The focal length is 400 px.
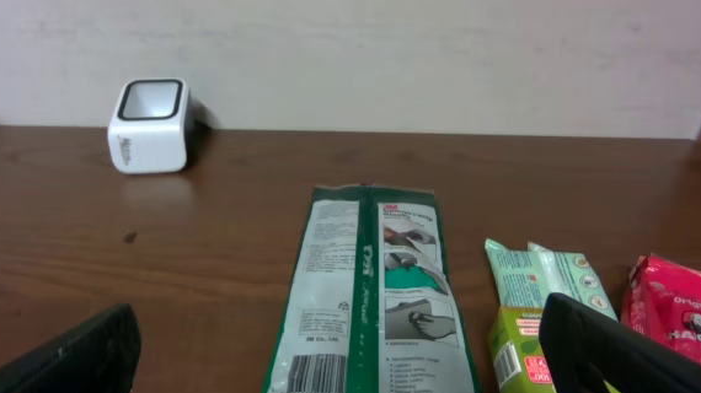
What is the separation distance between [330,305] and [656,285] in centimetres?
24.0

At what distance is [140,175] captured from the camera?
0.484 metres

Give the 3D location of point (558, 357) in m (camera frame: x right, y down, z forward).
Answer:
(0.047, 0.036, 0.092)

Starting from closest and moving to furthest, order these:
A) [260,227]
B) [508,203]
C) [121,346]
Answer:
[121,346] < [260,227] < [508,203]

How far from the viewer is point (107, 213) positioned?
1.356 ft

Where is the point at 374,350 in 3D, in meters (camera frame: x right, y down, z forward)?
(0.016, 0.102, 0.267)

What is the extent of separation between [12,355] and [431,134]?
1.799 feet

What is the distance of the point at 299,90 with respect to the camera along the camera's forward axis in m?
0.586

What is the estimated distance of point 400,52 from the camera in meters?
0.562

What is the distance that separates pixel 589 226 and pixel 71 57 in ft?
2.311

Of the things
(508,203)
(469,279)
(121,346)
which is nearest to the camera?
(121,346)

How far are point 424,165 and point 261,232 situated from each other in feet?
0.810

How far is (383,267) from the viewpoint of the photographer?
33.2 cm

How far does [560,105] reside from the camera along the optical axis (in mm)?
612

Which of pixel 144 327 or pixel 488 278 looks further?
pixel 488 278

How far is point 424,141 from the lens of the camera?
1.971 feet

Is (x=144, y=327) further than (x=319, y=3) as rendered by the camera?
No

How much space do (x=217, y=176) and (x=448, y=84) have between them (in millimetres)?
353

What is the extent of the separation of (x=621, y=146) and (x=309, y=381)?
60.0 cm

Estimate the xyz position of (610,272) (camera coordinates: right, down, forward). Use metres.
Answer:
(0.235, 0.068, 0.372)

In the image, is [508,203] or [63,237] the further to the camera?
[508,203]

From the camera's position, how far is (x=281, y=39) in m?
0.547

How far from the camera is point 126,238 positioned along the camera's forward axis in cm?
37.9
